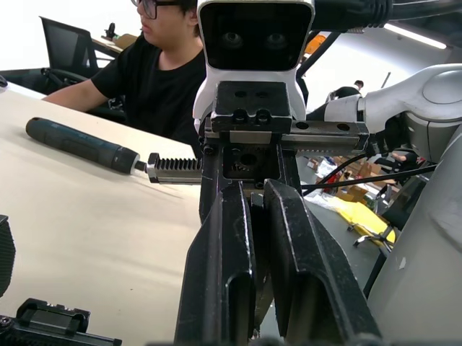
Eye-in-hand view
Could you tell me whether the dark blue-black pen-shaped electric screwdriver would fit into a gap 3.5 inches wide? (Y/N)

Y

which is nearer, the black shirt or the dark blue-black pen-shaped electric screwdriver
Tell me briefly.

I'd say the dark blue-black pen-shaped electric screwdriver.

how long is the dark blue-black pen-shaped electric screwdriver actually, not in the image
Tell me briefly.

My estimate is 7.1 inches.

